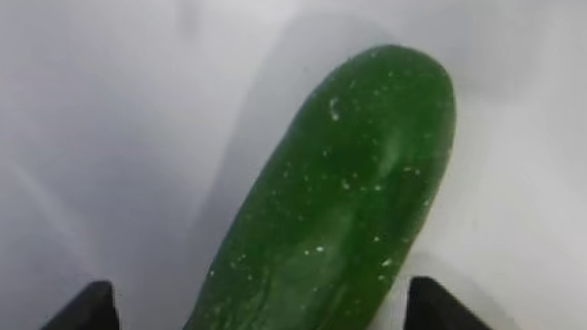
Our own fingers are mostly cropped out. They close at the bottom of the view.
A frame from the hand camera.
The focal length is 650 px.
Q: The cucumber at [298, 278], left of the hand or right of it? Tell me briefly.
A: Going by the photo, right.
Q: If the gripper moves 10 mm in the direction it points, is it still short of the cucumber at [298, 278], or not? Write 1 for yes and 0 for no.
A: 1
